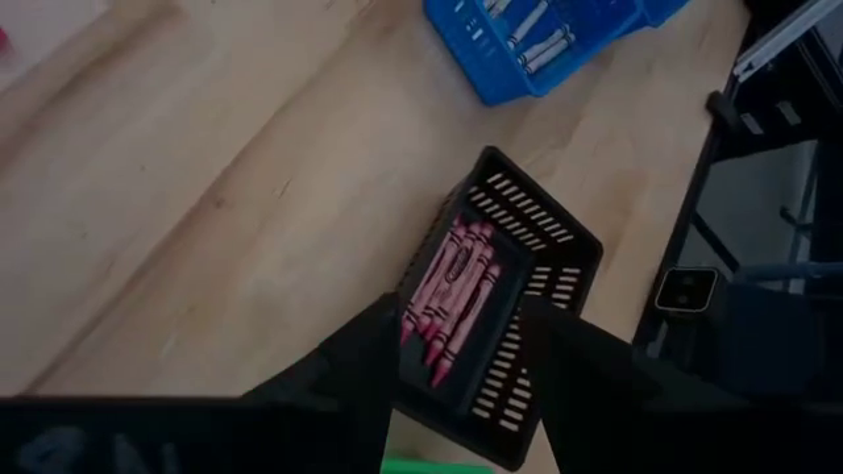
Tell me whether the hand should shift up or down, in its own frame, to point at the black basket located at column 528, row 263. To aim directly at the black basket located at column 528, row 263, the end effector must shift, in its own frame, down.
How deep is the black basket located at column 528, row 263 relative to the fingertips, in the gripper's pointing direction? That'd be 0.197 metres.
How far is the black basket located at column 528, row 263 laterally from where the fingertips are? For the black basket located at column 528, row 263: 0.067 metres to the right.
